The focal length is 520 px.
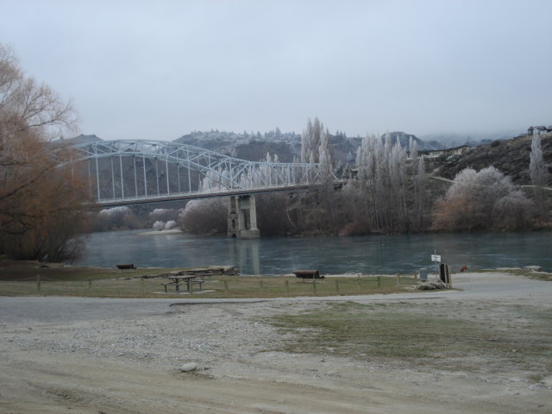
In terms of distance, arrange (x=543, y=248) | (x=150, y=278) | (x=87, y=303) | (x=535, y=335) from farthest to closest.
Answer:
(x=543, y=248) → (x=150, y=278) → (x=87, y=303) → (x=535, y=335)

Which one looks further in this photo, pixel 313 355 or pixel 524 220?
pixel 524 220

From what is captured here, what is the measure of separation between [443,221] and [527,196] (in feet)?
38.3

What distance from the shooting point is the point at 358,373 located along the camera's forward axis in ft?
22.5

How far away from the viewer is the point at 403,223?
7519 centimetres

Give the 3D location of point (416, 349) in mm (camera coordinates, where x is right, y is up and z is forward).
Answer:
(2234, -2275, 8258)

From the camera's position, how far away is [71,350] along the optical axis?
26.2 feet

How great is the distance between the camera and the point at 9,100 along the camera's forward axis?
998 inches

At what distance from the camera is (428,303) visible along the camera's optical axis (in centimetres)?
1498

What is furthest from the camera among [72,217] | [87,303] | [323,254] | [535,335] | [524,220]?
[524,220]

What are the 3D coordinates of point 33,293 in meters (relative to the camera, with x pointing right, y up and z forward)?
(-7.60, -2.71, 16.22)

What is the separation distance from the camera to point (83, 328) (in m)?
9.97

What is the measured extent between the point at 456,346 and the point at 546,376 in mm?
1871

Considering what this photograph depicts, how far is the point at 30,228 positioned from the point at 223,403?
79.4ft

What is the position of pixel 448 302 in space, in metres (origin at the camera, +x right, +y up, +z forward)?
(5.05, -2.78, 15.12)

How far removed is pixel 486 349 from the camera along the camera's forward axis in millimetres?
8359

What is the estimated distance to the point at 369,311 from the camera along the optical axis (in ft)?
41.9

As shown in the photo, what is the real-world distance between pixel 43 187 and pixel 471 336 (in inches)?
878

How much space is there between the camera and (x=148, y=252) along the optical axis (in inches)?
2359

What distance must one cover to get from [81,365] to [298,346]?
133 inches

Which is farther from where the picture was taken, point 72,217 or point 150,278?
point 72,217

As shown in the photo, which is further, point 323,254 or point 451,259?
point 323,254

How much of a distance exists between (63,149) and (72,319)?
758 inches
